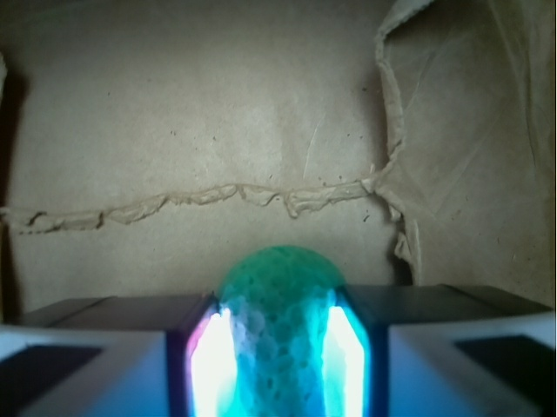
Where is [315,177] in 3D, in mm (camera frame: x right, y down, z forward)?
(14, -9, 78)

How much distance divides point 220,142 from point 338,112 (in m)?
0.034

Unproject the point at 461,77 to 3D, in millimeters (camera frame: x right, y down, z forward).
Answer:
(56, -38, 76)

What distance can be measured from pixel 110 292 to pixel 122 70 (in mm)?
60

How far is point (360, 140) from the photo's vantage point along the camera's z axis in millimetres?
78

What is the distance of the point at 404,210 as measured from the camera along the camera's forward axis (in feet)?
0.242

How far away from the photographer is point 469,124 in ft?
0.253

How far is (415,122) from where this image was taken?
0.074 m

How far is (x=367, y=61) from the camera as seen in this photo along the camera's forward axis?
8.0 cm

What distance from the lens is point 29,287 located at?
2.72 inches

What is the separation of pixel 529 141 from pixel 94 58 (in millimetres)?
129

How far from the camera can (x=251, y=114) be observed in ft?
0.255

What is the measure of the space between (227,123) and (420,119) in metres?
0.051

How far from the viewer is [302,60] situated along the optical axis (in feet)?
0.260
